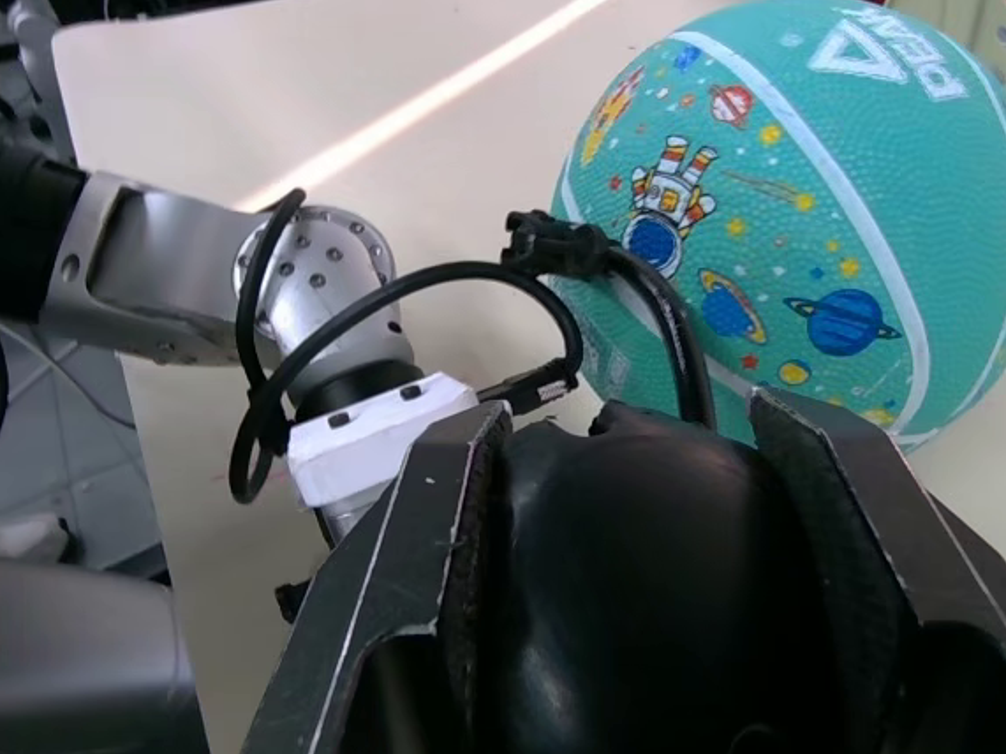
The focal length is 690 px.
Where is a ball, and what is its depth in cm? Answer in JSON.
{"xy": [811, 159], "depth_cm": 18.4}
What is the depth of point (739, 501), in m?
0.074
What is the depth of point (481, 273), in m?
0.207
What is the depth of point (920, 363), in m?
0.196
